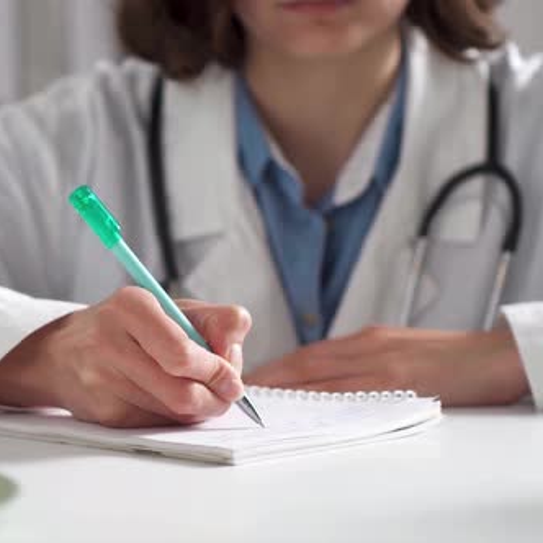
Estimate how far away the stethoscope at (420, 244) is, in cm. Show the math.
Edge pixels: (151, 199), (522, 204)
True size ≈ 39.3 cm
Size in pixels = sqrt((522 - 151)^2 + (204 - 199)^2) = 371 px
Focal length ≈ 1350 px
Distance = focal length * true size / size in pixels = 1350 * 39.3 / 371 = 143.0 cm
